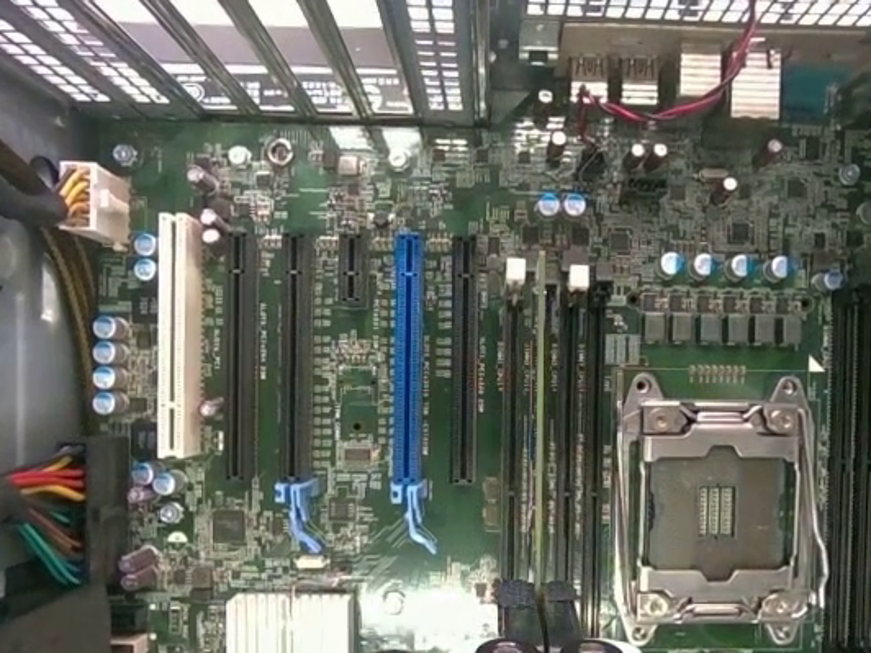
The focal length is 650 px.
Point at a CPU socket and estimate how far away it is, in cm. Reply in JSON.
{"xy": [716, 527], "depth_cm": 24.3}
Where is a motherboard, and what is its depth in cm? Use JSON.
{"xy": [439, 367], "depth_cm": 24.2}
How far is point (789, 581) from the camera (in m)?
0.24
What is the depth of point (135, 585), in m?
0.23
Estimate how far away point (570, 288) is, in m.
0.23
